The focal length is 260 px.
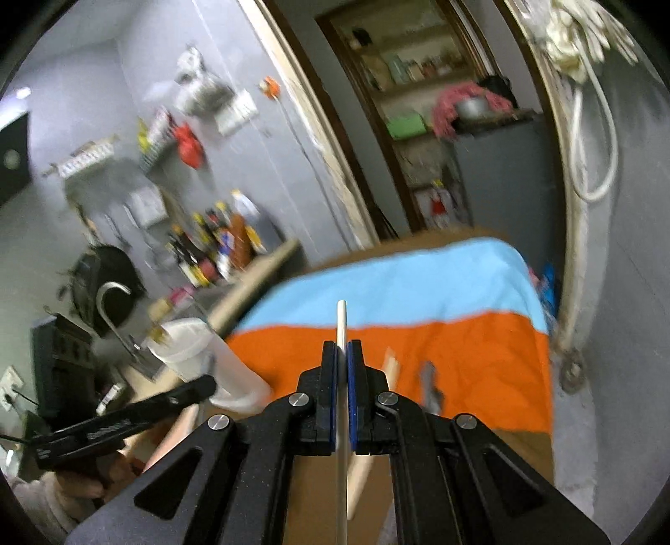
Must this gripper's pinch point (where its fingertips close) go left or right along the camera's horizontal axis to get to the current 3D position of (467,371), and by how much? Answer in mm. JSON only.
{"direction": "right", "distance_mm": 139}

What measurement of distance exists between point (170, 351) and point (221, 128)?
2.473ft

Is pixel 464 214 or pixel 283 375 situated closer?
pixel 283 375

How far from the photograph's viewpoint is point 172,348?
34.8 centimetres

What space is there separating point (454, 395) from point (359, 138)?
6.244 feet

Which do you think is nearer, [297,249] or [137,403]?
[137,403]

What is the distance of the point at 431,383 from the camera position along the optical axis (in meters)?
0.248

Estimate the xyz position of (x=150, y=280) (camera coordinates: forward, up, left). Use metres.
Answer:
(0.862, 0.008, 0.772)

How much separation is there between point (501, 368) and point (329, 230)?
0.700 m

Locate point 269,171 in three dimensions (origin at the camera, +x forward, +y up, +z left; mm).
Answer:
(772, 366, 220)

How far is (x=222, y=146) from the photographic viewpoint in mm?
765

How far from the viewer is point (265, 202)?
2.805 feet

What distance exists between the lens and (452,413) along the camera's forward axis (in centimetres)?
21.0

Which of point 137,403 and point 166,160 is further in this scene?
point 166,160

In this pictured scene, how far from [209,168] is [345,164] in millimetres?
536

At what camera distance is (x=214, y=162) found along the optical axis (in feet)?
2.675

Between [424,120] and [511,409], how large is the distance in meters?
1.938

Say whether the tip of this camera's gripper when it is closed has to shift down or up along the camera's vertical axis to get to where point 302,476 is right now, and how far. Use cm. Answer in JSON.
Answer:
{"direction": "down", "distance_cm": 15.9}

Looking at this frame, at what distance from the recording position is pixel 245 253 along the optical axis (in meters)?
0.844

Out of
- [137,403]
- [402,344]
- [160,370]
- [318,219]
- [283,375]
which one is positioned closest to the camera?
[137,403]

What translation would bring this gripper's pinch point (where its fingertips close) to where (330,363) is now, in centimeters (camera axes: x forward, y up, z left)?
(-2.9, 0.4, 0.4)

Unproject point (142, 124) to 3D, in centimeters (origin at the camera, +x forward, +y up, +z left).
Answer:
(72.2, 69.5, 85.4)

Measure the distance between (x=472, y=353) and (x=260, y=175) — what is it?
0.809 meters

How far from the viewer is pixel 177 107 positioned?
60.1cm

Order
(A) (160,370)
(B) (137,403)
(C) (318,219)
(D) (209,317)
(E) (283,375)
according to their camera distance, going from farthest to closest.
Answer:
(C) (318,219)
(D) (209,317)
(A) (160,370)
(E) (283,375)
(B) (137,403)

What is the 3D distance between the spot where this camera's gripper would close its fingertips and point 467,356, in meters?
0.197

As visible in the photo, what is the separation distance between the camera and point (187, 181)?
0.914 metres
